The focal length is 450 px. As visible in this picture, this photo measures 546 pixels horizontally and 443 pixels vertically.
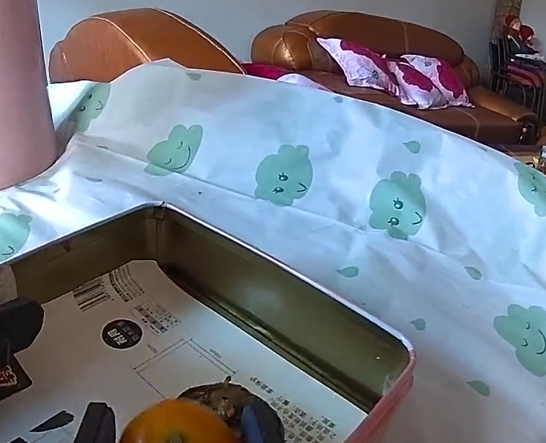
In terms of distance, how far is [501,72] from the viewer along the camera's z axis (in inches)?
138.33

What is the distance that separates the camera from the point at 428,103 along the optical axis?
251.2 centimetres

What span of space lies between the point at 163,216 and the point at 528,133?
3.58 m

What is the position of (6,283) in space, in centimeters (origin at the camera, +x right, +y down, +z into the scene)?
(-8.6, 1.8, 12.7)

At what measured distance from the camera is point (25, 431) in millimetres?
141

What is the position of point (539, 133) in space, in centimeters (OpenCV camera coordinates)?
(215.0, -77.7, 309.1)

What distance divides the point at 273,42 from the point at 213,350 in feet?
8.31

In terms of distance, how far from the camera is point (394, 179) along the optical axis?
1.115ft

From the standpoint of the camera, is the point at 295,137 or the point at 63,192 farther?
the point at 295,137

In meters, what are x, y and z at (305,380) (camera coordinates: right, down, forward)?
(0.016, 0.068, 0.186)

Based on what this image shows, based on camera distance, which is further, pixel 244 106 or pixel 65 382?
pixel 244 106

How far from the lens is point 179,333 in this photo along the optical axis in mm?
204

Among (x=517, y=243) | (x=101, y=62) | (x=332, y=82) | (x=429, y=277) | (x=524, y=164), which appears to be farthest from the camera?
(x=332, y=82)

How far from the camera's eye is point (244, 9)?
8.203 ft

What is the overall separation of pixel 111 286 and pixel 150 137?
7.98 inches

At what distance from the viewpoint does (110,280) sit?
21.8 cm

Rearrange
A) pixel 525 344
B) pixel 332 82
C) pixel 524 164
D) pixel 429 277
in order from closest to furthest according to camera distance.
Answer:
1. pixel 525 344
2. pixel 429 277
3. pixel 524 164
4. pixel 332 82

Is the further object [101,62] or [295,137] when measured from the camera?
[101,62]

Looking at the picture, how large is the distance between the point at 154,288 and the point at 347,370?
0.355ft

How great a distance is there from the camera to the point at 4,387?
156 mm

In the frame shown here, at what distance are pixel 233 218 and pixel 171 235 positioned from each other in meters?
0.09

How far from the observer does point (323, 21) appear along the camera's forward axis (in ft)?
8.45

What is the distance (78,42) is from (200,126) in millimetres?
1346
